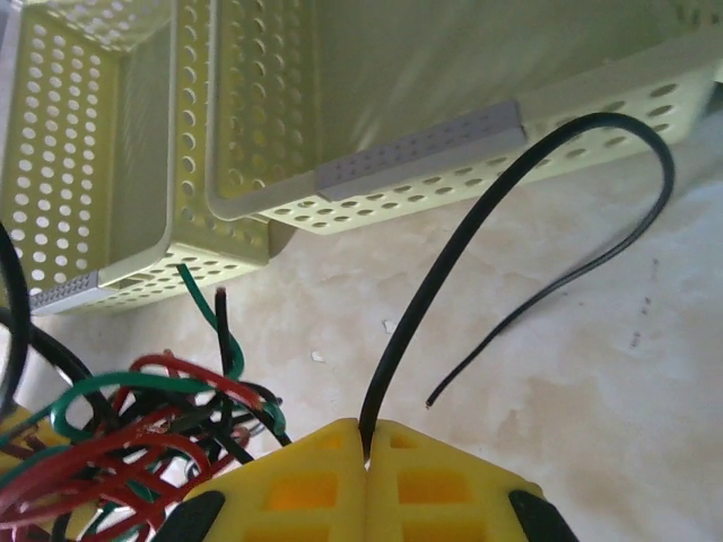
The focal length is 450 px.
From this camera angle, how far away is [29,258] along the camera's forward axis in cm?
34.1

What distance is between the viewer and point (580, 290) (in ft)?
0.648

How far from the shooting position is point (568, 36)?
8.49 inches

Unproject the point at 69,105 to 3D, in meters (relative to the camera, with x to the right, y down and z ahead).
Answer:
(-0.264, -0.154, 0.397)

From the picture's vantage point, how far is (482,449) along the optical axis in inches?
8.13

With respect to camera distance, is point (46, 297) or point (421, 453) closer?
point (421, 453)

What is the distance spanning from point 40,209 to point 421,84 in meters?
0.317

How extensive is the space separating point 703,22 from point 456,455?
0.717ft

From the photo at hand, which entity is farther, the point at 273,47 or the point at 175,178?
the point at 273,47

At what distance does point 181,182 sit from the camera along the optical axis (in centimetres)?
23.4

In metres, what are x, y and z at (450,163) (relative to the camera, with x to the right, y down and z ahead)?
(0.031, -0.039, 0.156)

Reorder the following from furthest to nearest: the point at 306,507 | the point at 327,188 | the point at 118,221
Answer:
the point at 118,221
the point at 327,188
the point at 306,507

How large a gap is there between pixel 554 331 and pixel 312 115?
0.645 feet

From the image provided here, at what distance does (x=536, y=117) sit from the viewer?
13.5 centimetres

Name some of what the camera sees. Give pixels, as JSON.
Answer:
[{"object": "cables", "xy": [124, 442]}]

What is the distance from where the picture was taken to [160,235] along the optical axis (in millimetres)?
358

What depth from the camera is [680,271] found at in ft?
0.589

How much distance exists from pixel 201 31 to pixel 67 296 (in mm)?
177
